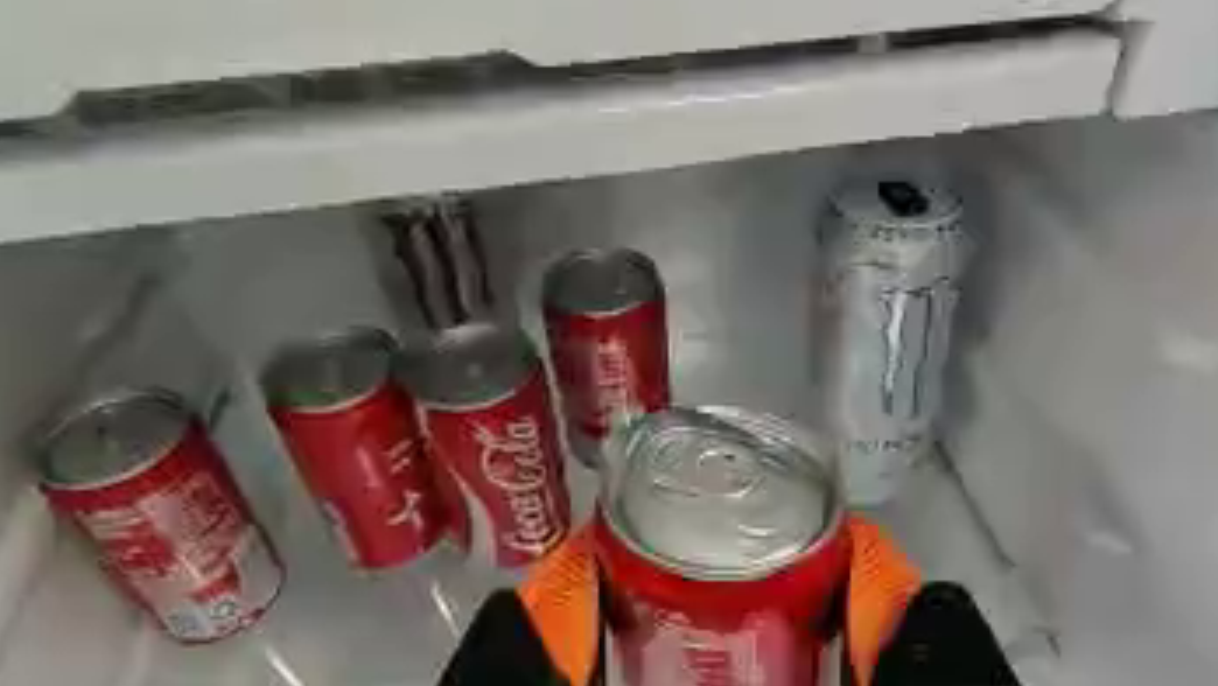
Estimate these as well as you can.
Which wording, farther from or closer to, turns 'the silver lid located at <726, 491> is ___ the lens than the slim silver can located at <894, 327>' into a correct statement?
closer to
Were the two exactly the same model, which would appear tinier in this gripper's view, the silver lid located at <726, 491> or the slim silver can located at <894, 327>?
the slim silver can
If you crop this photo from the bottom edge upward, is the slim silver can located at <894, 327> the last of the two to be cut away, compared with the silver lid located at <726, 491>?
yes
